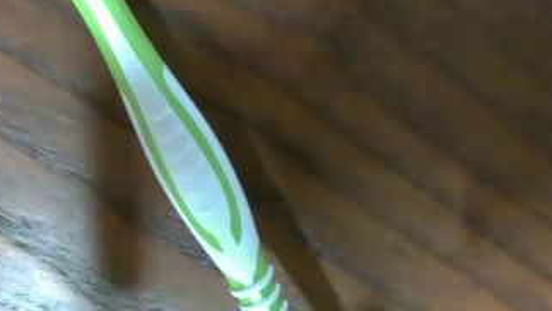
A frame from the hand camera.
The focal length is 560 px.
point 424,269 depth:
125 millimeters
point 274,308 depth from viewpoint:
105 millimeters
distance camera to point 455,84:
120 millimeters
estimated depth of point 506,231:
126 millimeters
